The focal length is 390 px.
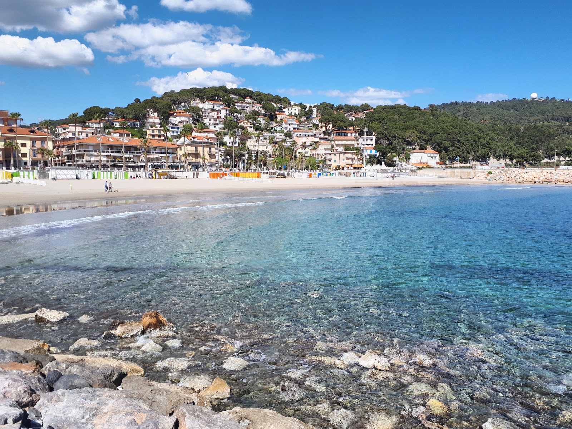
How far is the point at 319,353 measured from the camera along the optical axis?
24.1 ft

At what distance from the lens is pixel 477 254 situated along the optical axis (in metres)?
16.1

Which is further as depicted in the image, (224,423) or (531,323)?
(531,323)

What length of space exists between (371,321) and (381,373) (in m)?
2.37

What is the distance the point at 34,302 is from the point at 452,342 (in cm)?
995

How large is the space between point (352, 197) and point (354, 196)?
10.9ft

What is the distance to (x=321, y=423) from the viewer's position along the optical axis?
5270mm

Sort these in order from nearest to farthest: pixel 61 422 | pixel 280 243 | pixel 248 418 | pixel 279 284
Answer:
pixel 61 422 < pixel 248 418 < pixel 279 284 < pixel 280 243

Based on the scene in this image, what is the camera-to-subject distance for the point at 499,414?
5543 millimetres

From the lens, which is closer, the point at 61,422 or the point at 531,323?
the point at 61,422

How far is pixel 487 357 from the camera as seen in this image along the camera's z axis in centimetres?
729

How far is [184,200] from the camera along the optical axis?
38.9m

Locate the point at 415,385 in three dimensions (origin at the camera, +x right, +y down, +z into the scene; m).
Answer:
(2.07, 2.74, 6.20)

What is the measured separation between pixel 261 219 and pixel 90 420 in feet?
70.9

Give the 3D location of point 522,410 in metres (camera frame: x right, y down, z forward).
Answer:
(3.45, 2.86, 5.66)

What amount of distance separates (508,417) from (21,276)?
43.2 feet

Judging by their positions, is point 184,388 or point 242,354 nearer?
point 184,388

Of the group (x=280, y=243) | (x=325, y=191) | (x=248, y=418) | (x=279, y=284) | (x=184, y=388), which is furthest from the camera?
(x=325, y=191)

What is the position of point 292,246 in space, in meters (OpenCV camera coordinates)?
(0.32, 1.43, 17.52)

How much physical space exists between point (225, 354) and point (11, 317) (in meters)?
5.17

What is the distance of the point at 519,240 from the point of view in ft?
64.4

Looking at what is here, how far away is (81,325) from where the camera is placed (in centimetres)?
846

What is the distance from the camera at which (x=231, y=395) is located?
5875 millimetres
